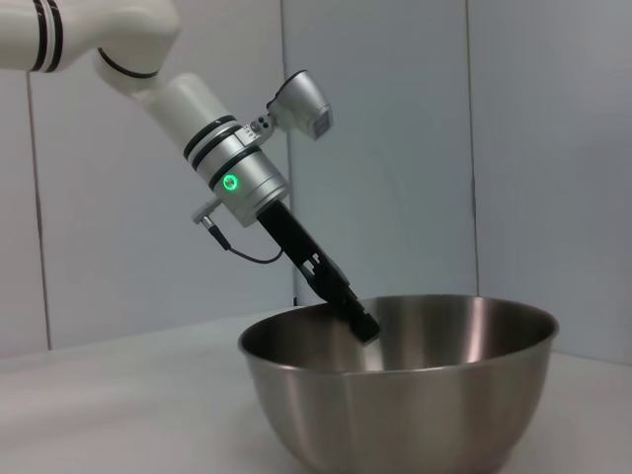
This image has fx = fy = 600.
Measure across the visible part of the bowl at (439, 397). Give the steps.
True size ~ 17.6 cm
Opposite edges: (255, 384), (543, 384)
Size in pixels = 543 - 255 = 288 px
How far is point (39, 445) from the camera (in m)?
0.480
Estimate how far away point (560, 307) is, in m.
0.659
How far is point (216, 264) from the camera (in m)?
0.947
